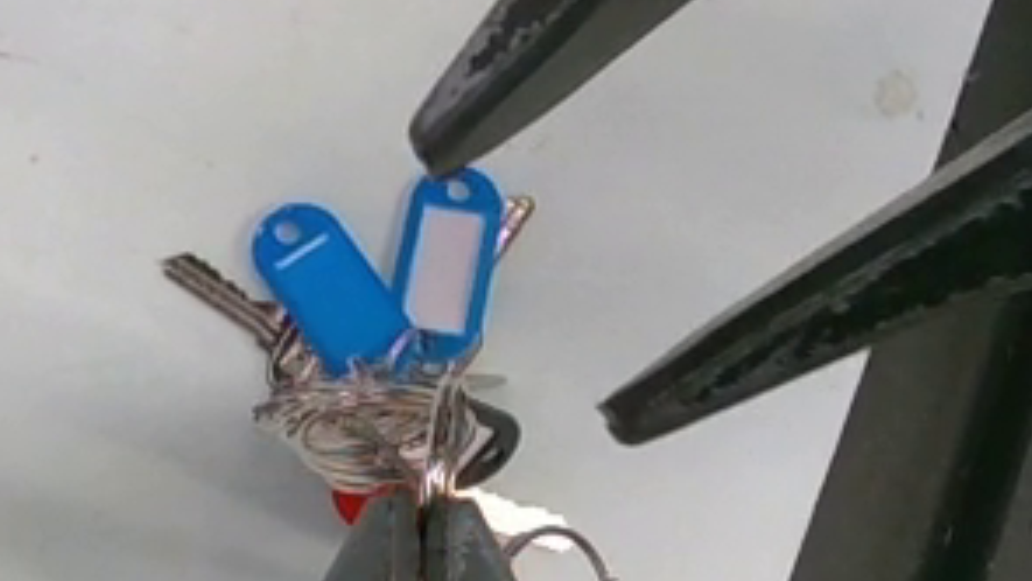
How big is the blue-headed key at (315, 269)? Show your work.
True span ≈ 4.5 cm
Edge pixels: (274, 211), (382, 362)
Span in the image = sqrt((382 - 274)^2 + (362 - 211)^2) = 186 px
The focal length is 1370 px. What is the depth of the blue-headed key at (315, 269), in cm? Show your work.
Depth = focal length * true span / span in the image = 1370 * 4.5 / 186 = 33.1 cm
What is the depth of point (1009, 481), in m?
0.329
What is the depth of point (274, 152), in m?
0.329
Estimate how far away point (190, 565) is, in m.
0.305
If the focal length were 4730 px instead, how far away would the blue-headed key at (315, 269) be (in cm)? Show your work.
Depth = focal length * true span / span in the image = 4730 * 4.5 / 186 = 114.4 cm
